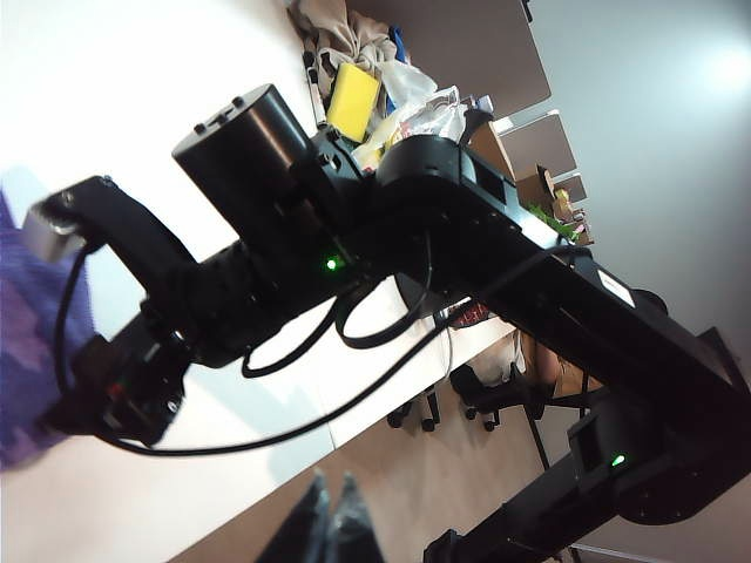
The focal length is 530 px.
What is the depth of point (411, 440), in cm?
268.3
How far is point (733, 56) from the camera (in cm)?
328.4
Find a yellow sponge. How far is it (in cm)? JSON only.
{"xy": [356, 90], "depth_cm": 85.6}
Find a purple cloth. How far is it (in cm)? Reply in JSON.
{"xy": [32, 284], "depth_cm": 33.3}
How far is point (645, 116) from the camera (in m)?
3.498
